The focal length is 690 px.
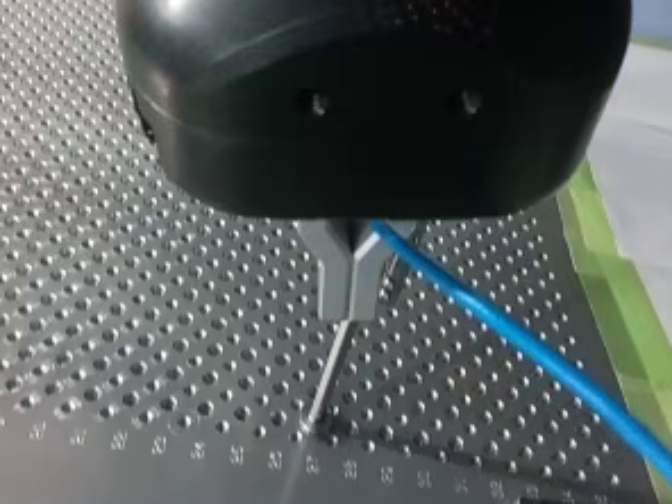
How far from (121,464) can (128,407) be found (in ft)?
0.109

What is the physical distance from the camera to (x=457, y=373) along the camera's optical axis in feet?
1.402

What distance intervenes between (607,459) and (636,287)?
166 millimetres

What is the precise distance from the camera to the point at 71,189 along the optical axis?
467 millimetres

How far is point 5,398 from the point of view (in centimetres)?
34.4

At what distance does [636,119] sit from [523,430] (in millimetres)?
455

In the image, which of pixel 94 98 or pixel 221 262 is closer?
pixel 221 262

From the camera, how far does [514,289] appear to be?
1.606 feet

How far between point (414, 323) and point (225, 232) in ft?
0.462

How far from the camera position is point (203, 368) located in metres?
0.384

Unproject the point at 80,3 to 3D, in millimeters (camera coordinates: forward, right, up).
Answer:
(655, -244, 237)

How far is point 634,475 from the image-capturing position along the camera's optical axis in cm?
39.7

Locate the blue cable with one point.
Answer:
(539,353)

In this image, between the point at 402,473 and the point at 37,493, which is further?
the point at 402,473

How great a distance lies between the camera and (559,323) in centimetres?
47.4

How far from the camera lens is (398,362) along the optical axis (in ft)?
1.381

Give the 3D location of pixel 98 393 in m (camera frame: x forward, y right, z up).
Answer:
(0.358, -0.126, -0.075)

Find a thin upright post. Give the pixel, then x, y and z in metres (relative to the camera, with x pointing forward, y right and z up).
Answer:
(325,380), at (0.345, -0.005, -0.065)

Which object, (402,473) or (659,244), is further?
(659,244)
